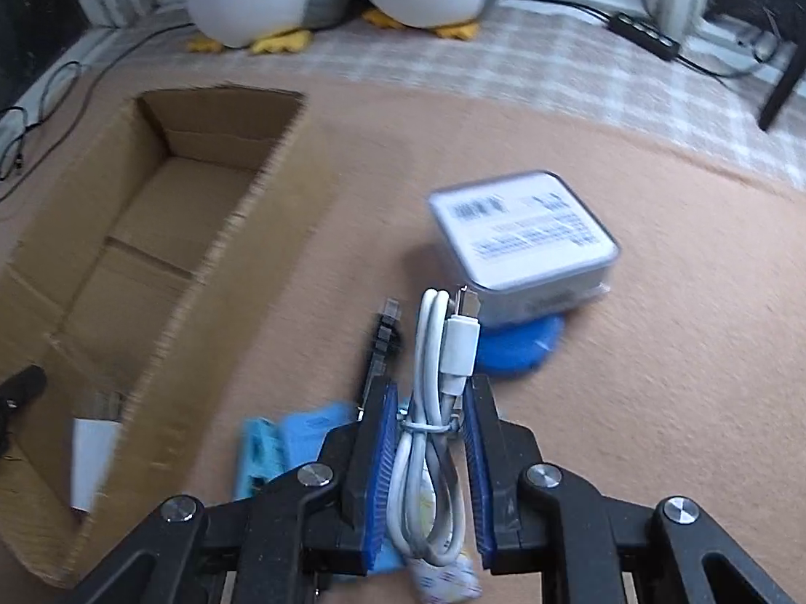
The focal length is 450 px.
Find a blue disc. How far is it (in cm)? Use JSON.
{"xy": [521, 344], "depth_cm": 18.3}
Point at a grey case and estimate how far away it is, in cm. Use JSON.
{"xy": [521, 235], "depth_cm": 18.5}
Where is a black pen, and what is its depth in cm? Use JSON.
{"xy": [382, 349], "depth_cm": 19.3}
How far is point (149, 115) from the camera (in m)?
0.260
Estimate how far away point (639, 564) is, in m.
0.064
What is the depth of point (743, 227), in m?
0.215
